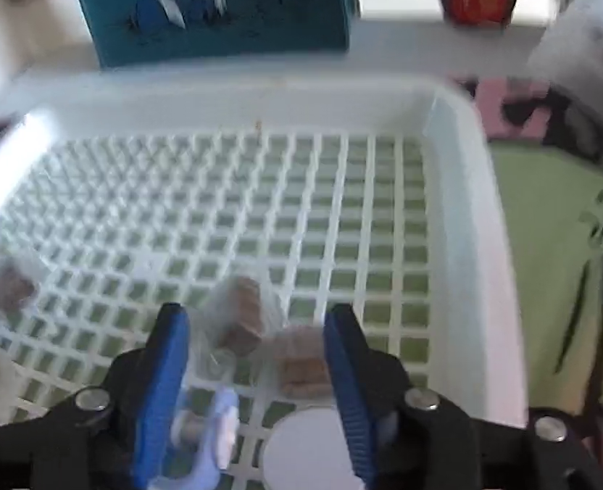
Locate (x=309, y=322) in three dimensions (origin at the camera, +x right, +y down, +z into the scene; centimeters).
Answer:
(0.3, 3.1, 17.8)

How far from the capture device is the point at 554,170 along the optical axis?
22.9 cm

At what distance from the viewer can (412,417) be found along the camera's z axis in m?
0.079

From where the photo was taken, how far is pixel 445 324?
170mm

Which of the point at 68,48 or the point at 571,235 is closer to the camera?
the point at 571,235

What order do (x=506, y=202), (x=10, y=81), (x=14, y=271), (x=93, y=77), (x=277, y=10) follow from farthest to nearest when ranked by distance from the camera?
(x=10, y=81) > (x=93, y=77) > (x=277, y=10) > (x=506, y=202) > (x=14, y=271)

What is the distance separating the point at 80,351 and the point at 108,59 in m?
0.328

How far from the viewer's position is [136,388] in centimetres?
8.3

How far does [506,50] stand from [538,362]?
28.4 centimetres

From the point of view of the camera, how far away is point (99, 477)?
0.063m

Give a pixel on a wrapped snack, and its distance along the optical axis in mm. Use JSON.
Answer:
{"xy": [240, 312], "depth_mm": 160}

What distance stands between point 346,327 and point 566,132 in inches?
9.12

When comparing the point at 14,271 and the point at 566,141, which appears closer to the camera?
the point at 14,271

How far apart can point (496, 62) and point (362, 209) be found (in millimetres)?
209

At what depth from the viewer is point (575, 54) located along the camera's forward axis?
24.3 centimetres

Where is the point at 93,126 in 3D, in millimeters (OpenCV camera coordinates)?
(-149, -84, 287)

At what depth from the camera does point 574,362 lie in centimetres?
15.8

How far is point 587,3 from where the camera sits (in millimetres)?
238
